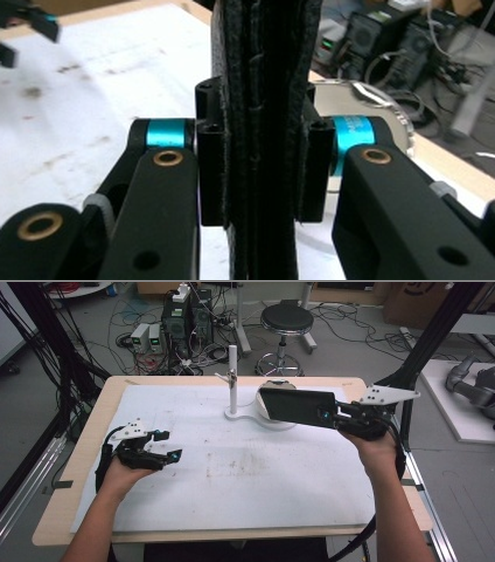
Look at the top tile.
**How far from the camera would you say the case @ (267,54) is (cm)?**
8.5

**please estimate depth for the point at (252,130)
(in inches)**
3.4

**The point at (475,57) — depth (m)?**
2.139

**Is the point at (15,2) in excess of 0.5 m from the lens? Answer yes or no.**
no

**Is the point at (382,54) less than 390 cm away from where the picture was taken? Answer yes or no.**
yes

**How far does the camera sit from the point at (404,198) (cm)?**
6.5

